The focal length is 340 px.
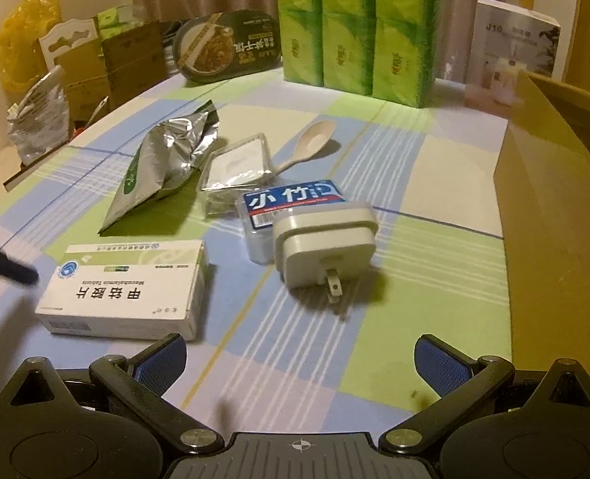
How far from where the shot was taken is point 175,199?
327mm

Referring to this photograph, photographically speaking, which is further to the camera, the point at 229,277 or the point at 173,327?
the point at 229,277

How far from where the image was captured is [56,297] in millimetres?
204

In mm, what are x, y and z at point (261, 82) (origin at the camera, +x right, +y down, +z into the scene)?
(-59, -275, 571)

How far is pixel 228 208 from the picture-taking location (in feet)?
0.992

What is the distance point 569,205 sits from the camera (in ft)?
0.465

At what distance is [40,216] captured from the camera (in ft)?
1.058

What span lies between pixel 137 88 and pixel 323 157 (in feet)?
3.649

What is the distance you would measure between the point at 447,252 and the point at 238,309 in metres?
0.166

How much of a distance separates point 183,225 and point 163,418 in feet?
0.827

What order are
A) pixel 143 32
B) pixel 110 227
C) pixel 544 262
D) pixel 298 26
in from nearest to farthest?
pixel 544 262 → pixel 110 227 → pixel 298 26 → pixel 143 32

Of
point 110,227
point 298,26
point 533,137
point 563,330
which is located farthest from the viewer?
point 298,26

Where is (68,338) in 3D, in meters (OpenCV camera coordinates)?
(-0.163, 0.070, 0.207)

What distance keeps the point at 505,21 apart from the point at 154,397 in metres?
0.572

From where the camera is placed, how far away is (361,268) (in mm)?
223

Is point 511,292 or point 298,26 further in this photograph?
point 298,26

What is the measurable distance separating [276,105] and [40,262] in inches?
14.71

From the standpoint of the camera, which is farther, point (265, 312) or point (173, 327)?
point (265, 312)

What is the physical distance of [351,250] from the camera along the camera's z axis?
202 millimetres

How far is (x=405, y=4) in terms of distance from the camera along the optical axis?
1.251ft

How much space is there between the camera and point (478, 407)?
65 millimetres

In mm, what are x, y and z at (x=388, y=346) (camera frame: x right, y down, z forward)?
(57, 65, 204)

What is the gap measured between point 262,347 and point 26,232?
297 mm
